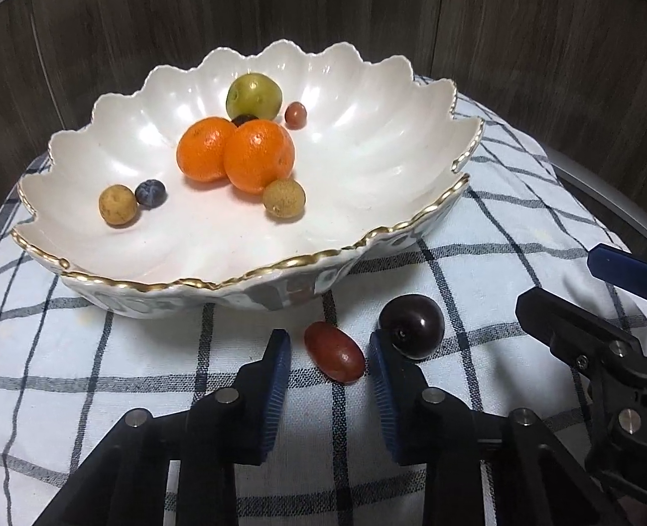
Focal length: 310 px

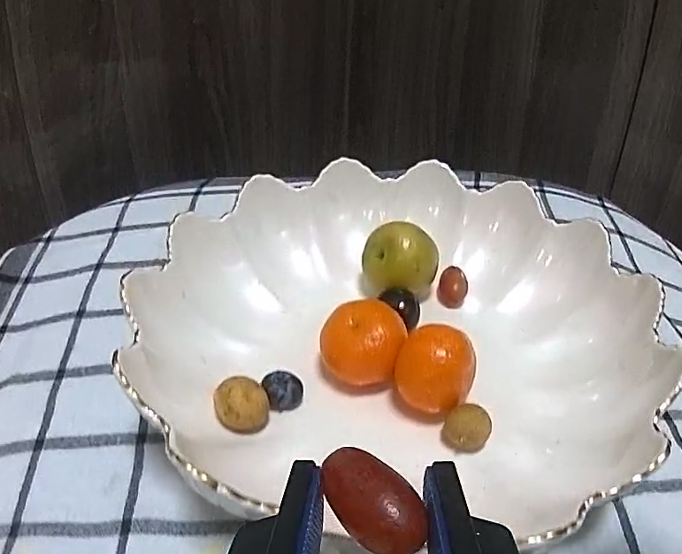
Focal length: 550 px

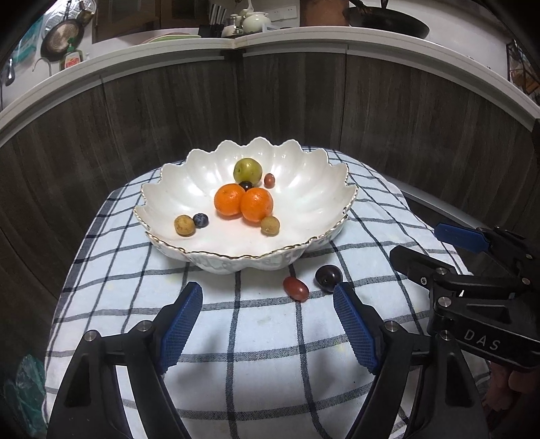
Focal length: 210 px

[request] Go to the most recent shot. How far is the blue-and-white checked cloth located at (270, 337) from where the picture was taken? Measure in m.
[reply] 0.167 m.
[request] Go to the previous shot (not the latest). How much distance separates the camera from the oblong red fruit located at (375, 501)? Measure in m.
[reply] 0.106 m.
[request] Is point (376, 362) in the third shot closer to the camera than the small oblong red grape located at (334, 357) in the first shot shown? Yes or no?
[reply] Yes.
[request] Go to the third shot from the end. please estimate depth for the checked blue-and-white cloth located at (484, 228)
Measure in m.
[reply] 0.175 m.
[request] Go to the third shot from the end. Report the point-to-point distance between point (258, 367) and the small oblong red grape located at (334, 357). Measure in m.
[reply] 0.033 m.
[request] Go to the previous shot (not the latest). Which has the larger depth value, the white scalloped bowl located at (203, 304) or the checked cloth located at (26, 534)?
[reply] The white scalloped bowl.
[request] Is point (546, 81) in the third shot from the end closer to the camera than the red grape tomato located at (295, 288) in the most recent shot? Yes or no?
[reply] No.
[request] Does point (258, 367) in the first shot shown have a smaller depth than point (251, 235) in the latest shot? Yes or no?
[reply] Yes.
